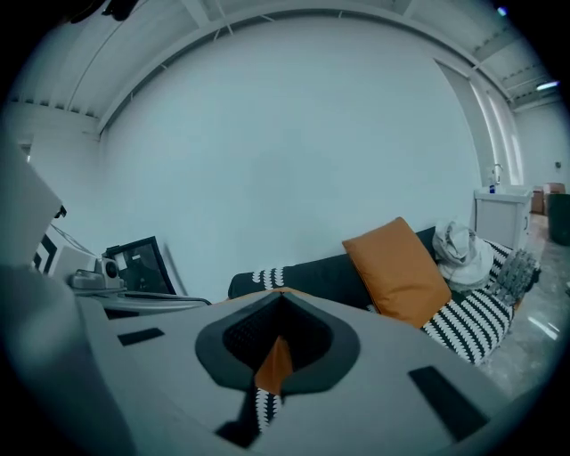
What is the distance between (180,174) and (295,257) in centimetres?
85.5

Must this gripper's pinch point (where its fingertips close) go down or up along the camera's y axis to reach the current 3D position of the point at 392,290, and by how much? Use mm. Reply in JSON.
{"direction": "down", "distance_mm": 211}

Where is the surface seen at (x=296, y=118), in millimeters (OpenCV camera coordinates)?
(56, -568, 600)

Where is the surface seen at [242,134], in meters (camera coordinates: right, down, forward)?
(-0.230, -0.496, 0.623)

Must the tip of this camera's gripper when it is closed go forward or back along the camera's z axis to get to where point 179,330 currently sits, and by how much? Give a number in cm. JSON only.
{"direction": "back", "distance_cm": 6.3}

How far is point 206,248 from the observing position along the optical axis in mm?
744

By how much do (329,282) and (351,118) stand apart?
90.0 cm

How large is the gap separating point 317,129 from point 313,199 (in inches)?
14.69

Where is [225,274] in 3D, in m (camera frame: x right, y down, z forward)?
(-0.369, 0.300, 0.766)

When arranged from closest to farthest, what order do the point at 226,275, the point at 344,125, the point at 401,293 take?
the point at 401,293
the point at 344,125
the point at 226,275

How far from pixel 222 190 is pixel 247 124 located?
1.271ft

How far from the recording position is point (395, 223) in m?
0.58

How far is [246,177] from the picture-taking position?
66.5cm

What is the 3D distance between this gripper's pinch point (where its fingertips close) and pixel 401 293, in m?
0.61

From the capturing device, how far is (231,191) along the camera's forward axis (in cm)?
67.9

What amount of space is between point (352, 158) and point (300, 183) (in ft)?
1.02

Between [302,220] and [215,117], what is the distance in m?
0.79

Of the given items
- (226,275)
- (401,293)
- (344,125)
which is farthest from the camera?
(226,275)

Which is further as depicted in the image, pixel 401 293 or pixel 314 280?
pixel 314 280

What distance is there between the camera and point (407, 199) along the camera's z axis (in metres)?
0.64

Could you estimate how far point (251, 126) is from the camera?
0.61m

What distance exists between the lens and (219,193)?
0.68m

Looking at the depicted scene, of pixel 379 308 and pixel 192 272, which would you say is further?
pixel 192 272

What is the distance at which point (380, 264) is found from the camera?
1.653 ft

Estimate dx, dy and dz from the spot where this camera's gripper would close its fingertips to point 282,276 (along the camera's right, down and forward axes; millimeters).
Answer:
(-8, 209, 571)

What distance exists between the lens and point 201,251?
0.75m

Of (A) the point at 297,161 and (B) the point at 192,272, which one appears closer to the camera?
(A) the point at 297,161
